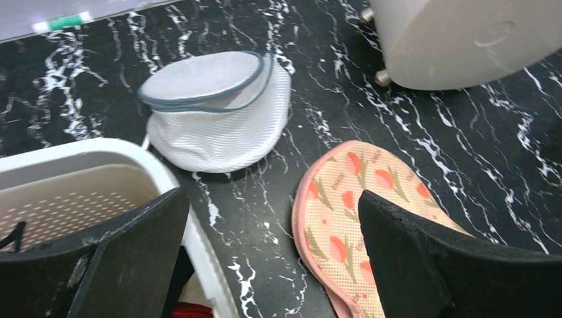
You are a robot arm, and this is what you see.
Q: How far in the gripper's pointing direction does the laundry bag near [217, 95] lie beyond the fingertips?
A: approx. 17.1 cm
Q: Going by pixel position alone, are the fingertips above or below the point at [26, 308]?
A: above
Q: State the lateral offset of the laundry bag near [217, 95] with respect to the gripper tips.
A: 6.2 cm to the left
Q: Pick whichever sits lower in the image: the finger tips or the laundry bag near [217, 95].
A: the finger tips
